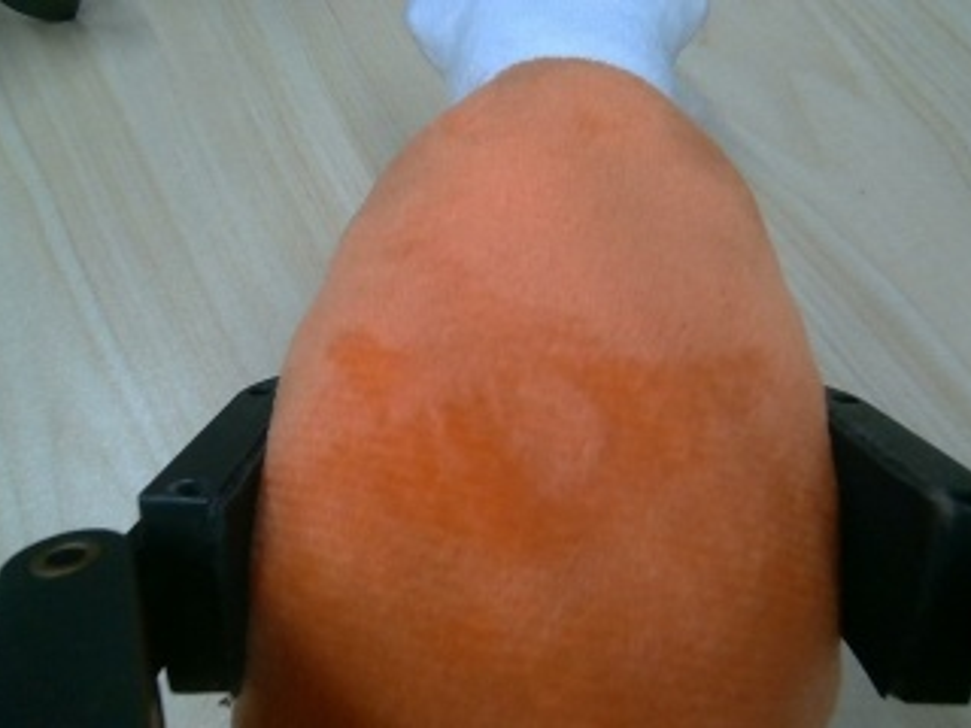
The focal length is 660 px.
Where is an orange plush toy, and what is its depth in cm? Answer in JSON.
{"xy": [547, 441], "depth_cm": 6.2}
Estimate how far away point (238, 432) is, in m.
0.080
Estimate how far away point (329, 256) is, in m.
0.142
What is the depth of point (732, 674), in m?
0.061
